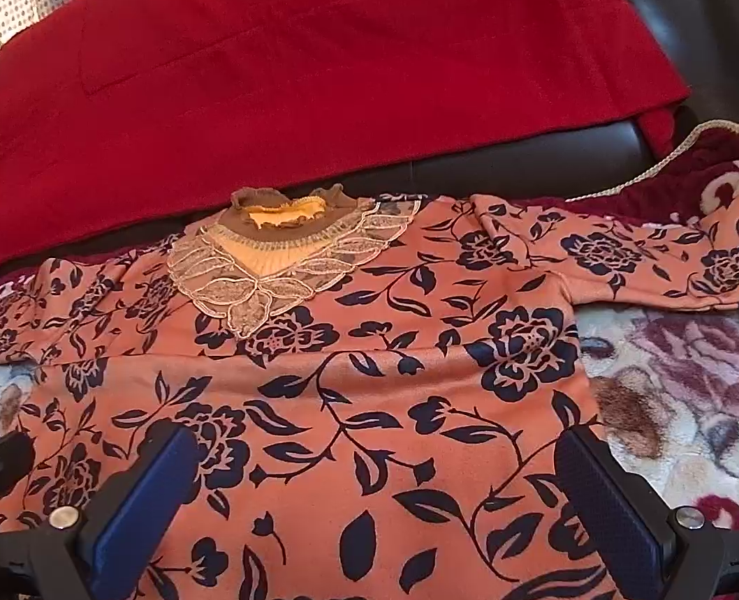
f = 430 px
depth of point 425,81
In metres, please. 0.530 metres.
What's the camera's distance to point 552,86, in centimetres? 50.6 centimetres.
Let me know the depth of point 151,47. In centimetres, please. 55.2 centimetres.
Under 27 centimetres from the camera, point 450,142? No.
